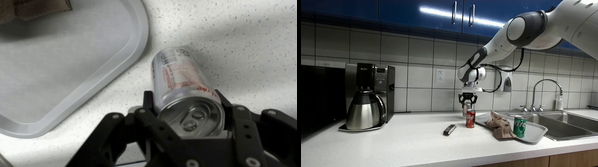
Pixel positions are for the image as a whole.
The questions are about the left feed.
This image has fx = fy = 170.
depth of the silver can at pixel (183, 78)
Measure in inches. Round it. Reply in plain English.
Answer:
6 inches from the camera.
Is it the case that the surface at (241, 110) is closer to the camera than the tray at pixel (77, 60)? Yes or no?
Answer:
yes
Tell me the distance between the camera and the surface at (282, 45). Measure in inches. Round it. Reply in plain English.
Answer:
Around 9 inches.
